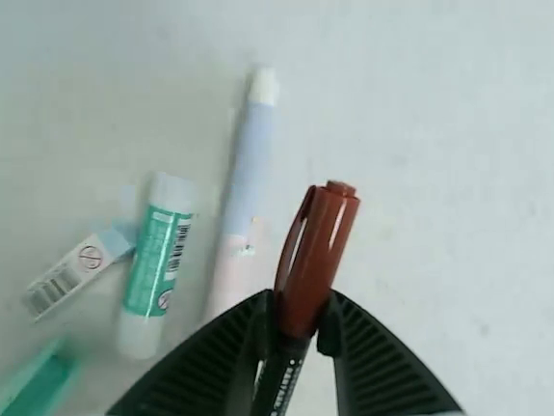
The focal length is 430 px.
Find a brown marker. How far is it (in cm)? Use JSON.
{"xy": [314, 242], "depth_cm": 12.5}
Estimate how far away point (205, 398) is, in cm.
8.8
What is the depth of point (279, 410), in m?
0.140
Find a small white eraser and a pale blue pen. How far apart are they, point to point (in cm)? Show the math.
Small white eraser: pixel (78, 271), depth ≈ 20.4 cm
Pale blue pen: pixel (242, 193), depth ≈ 20.4 cm
Offset in the image plane ≈ 8.5 cm
Depth offset = 20.4 - 20.4 = 0.0 cm
Distance = sqrt(offset in the image plane^2 + depth offset^2) = sqrt(8.5^2 + 0.0^2) = 8.5 cm
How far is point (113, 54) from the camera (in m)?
0.191
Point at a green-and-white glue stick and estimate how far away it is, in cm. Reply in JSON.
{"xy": [155, 262], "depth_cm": 19.1}
